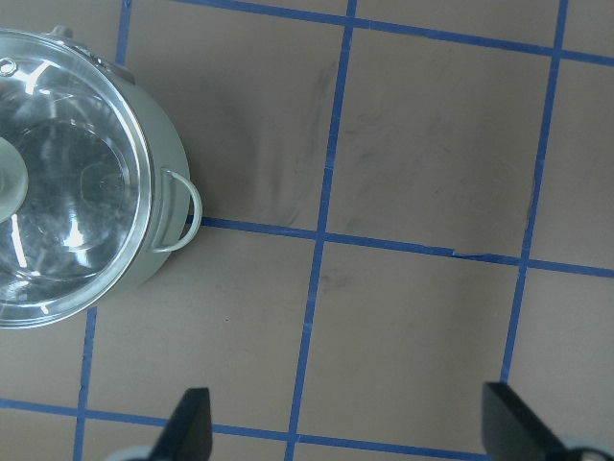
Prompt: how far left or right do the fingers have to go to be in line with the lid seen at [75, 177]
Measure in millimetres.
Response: Left 239mm.

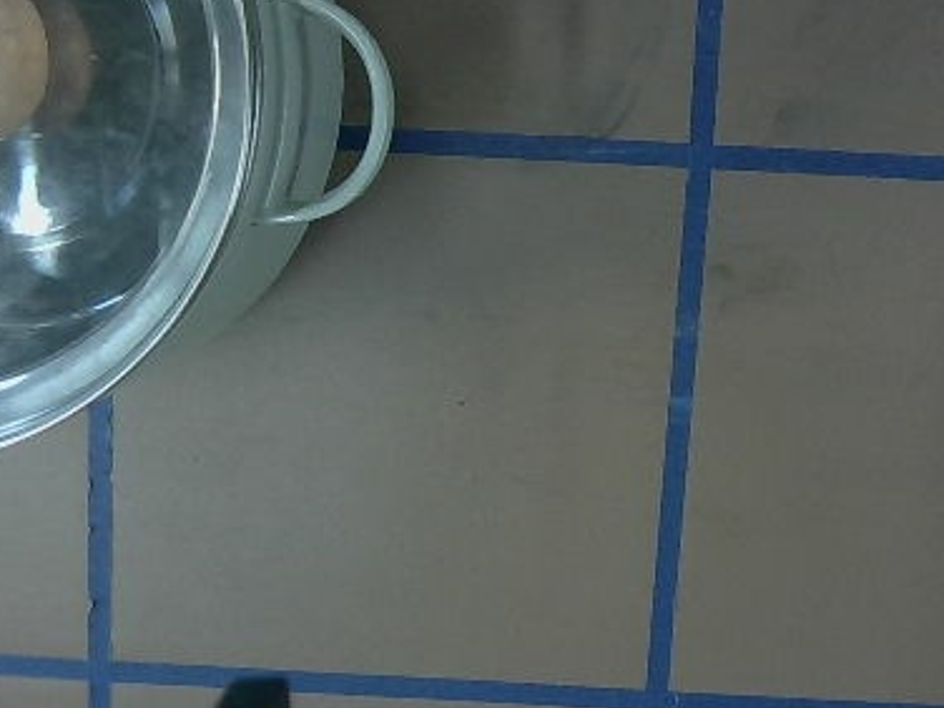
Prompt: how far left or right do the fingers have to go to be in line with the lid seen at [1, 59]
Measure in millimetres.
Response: Left 196mm.

